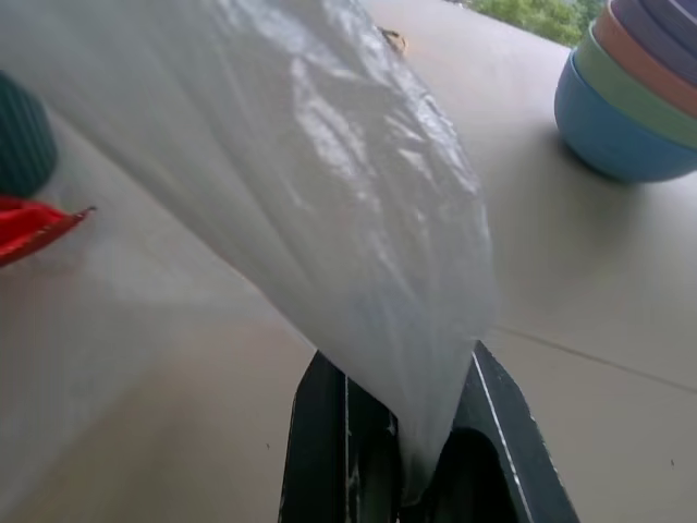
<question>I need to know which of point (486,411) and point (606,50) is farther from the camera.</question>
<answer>point (606,50)</answer>
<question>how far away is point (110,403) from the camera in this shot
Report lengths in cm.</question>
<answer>12.4 centimetres</answer>
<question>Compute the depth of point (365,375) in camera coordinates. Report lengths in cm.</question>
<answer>6.6 centimetres</answer>
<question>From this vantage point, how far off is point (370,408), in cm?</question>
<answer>6.4 centimetres</answer>
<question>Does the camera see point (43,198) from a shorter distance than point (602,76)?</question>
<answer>yes</answer>
